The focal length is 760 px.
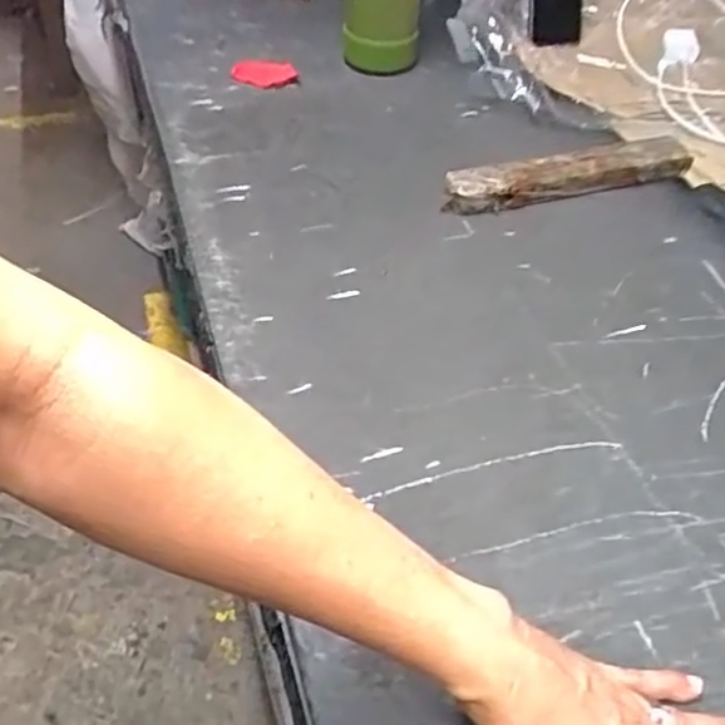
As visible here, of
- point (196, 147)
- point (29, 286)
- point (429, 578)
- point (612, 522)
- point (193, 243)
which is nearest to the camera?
point (29, 286)

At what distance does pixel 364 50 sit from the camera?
3.179ft

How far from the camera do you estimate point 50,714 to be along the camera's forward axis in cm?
124.5

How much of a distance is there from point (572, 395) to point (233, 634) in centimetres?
97.3

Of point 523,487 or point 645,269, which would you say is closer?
point 523,487

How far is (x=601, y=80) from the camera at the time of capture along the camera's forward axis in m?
1.037

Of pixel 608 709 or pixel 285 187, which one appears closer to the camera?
pixel 608 709

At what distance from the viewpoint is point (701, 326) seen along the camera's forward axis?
26.38 inches

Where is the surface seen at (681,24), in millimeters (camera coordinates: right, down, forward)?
(454, -481, 1075)

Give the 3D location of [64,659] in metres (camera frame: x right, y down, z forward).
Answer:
(-0.513, 0.511, 1.302)

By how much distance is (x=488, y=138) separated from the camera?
89.4cm

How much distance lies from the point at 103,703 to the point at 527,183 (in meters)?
1.078

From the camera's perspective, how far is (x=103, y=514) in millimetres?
288

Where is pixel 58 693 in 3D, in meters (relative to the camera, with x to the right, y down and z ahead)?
(-0.509, 0.553, 1.266)

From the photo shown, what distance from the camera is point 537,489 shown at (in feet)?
1.737

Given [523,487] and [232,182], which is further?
[232,182]

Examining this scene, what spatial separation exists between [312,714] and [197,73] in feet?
2.548

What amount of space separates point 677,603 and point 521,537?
0.339 feet

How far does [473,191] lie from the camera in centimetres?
75.5

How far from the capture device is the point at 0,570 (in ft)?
4.560

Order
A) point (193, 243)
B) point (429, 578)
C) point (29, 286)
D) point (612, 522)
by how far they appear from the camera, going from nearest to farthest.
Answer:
point (29, 286), point (429, 578), point (612, 522), point (193, 243)

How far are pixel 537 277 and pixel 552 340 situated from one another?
0.088m

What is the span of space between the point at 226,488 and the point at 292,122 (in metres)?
0.680
